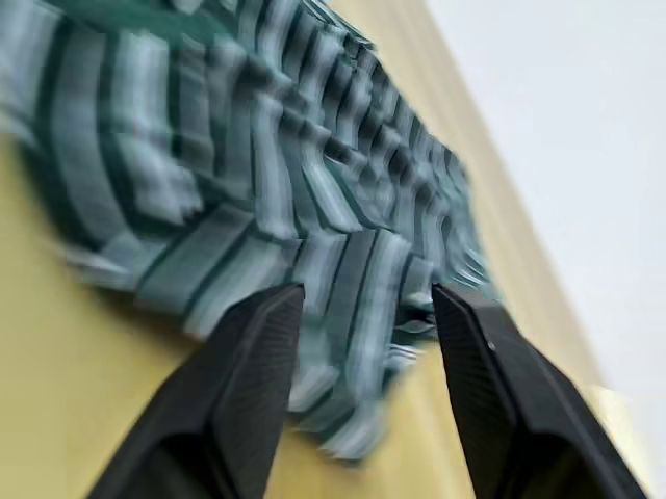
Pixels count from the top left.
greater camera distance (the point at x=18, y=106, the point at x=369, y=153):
The point at x=369, y=153.
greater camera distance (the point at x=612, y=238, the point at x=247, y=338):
The point at x=612, y=238.
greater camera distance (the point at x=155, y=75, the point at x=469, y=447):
The point at x=155, y=75.
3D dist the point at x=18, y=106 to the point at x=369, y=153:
8.5 inches.
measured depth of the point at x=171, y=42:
5.8 inches.
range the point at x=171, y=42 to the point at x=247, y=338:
6.2 inches.
